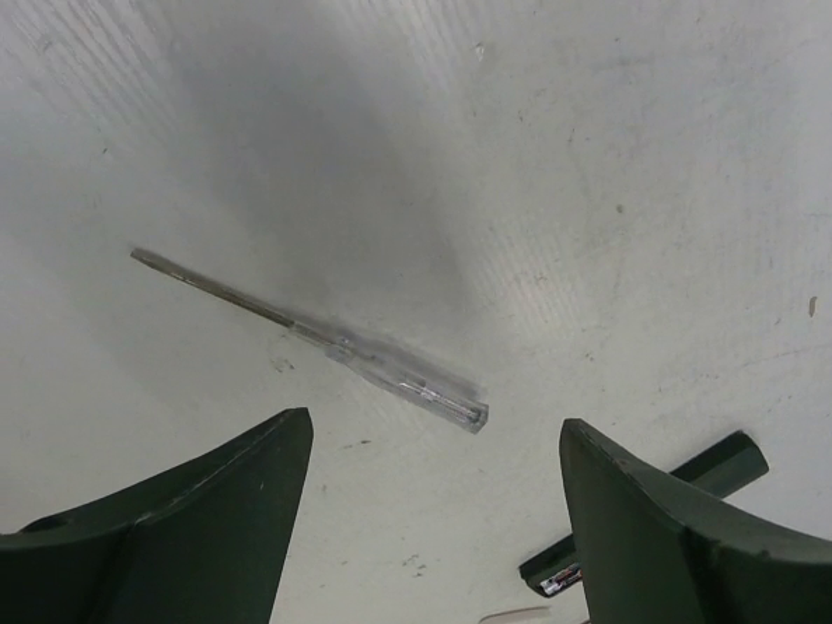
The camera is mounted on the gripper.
- From the jaws, how far left or right is the screwdriver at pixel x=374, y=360? Roughly is fine. Tell me briefly.
- Looks like 1 inch left.
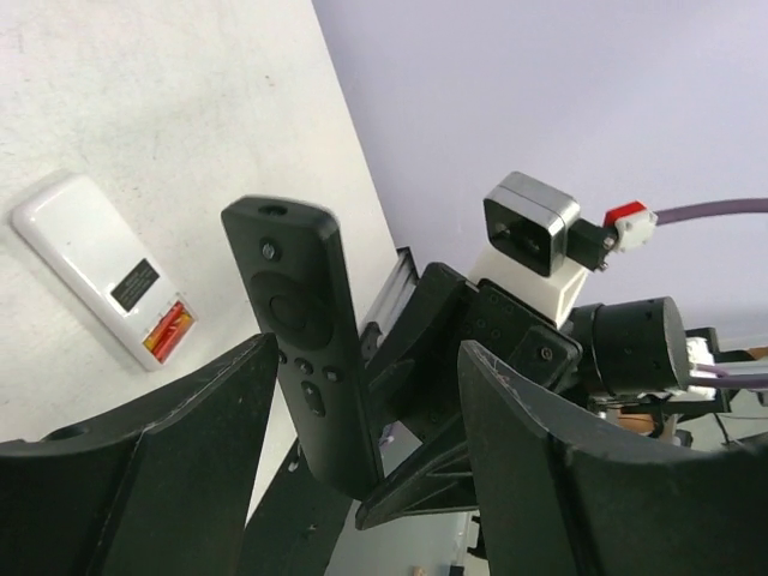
- From the jaws, how far left or right is the small dark label? Roughly is fine. Tell me briefly.
- Looks like 6 inches left.
